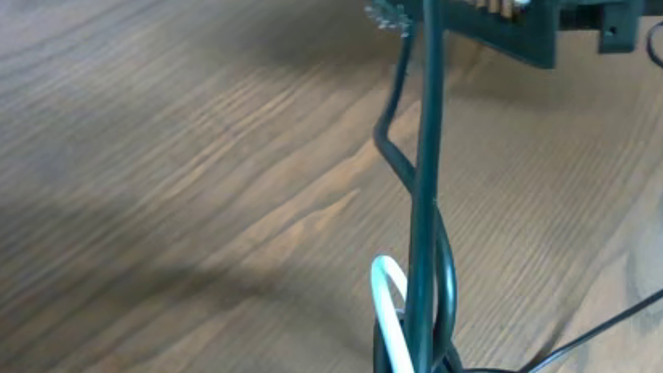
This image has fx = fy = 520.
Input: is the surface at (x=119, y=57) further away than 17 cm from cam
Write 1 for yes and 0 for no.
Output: 1
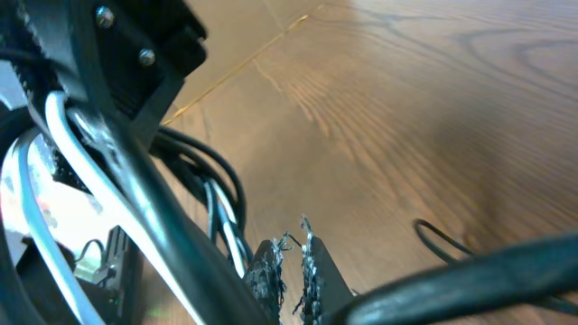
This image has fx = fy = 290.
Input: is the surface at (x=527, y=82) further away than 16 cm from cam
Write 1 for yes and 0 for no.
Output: 1
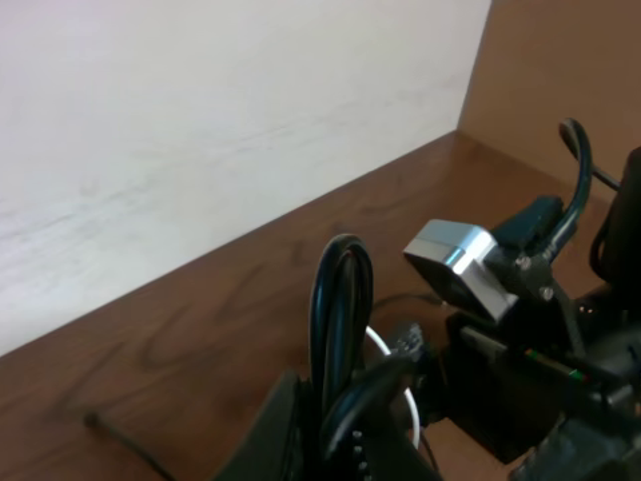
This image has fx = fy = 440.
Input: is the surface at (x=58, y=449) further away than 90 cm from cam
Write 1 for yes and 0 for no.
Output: 0
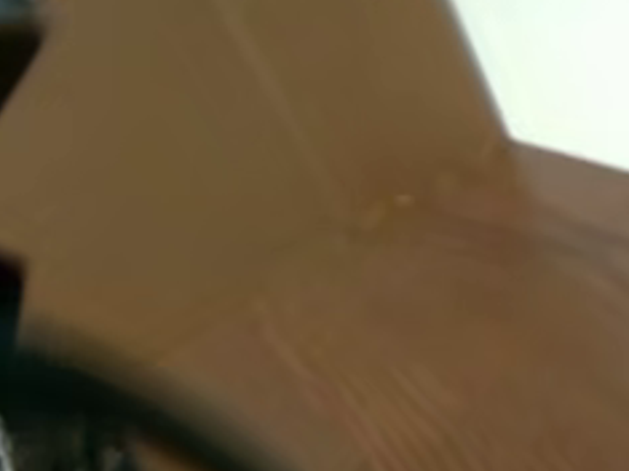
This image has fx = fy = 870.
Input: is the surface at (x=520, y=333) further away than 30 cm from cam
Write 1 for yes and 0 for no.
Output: 1
